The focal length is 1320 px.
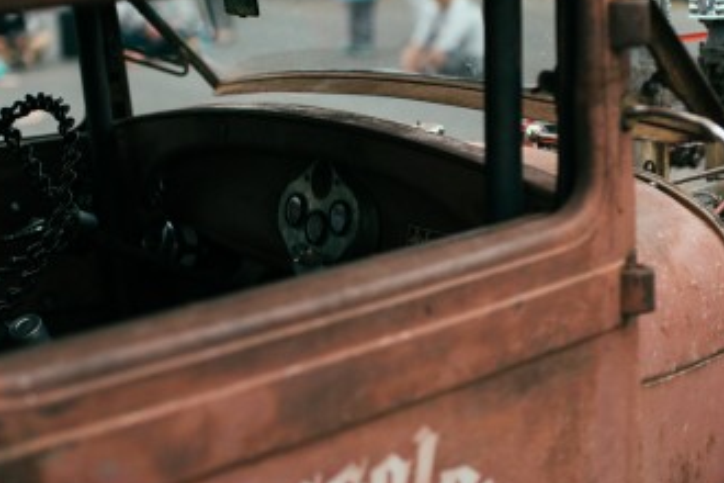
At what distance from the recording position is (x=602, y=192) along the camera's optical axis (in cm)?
204

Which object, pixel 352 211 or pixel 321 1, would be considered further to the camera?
pixel 321 1

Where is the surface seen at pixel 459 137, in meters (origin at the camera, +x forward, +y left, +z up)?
(2.57, -0.19, 0.20)

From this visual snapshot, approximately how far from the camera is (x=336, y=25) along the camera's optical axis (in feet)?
13.0

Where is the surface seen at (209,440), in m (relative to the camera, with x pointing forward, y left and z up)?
(1.65, 0.19, -0.25)

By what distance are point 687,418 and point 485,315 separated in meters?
0.61

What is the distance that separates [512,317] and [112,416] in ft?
2.07

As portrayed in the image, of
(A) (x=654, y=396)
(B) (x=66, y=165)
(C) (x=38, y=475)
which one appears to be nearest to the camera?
(C) (x=38, y=475)

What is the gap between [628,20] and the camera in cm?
198

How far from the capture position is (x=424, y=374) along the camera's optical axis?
185 cm

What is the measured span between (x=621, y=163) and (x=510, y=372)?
1.24 ft

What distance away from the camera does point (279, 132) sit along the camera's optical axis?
277cm

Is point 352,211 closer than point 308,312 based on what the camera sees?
No

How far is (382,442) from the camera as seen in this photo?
183 centimetres

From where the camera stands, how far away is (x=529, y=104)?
2.73 metres

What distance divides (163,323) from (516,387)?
1.90 feet

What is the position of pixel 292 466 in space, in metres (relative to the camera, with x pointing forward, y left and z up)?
(1.75, 0.09, -0.29)

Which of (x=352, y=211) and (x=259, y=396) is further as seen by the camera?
(x=352, y=211)

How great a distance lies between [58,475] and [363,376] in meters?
0.43

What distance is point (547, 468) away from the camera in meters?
2.05

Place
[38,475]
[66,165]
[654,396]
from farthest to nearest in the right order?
[66,165] > [654,396] > [38,475]

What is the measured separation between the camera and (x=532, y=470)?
6.65 feet

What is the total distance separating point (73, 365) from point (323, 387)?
0.34 metres
